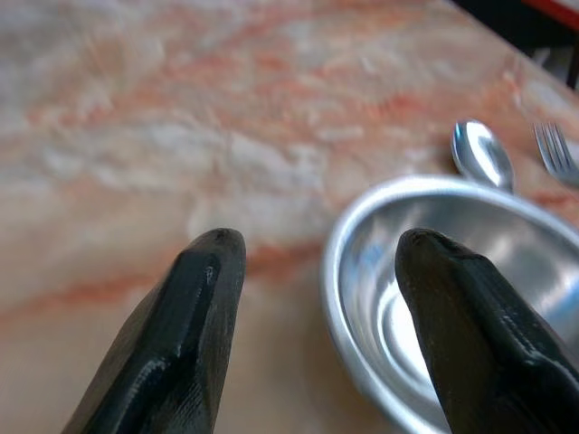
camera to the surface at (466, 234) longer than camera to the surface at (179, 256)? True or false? True
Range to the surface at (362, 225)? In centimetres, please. 15 cm
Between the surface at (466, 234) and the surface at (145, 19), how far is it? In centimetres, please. 41 cm
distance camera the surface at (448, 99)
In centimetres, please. 31 cm
